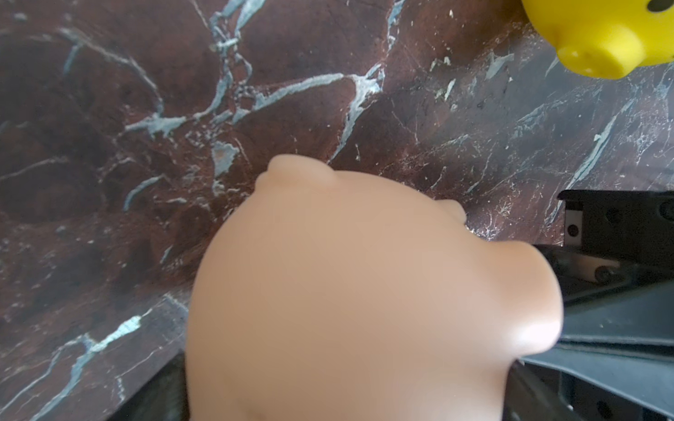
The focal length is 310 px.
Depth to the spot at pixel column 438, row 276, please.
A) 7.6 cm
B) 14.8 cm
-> A)
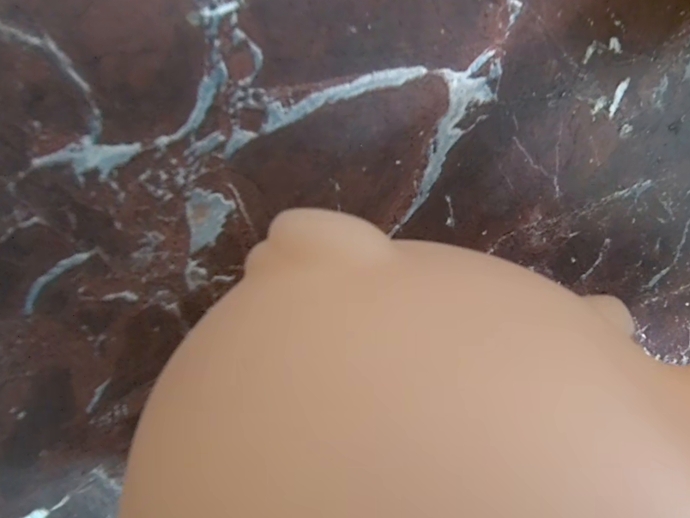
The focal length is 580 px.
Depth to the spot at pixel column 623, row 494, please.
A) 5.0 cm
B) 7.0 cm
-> B)
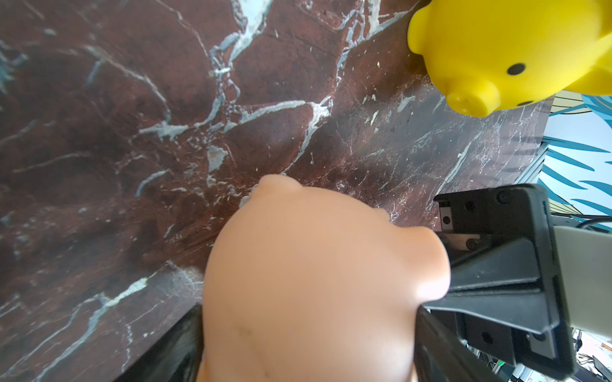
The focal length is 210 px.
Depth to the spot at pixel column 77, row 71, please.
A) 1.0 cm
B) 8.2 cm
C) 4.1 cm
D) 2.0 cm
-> B)
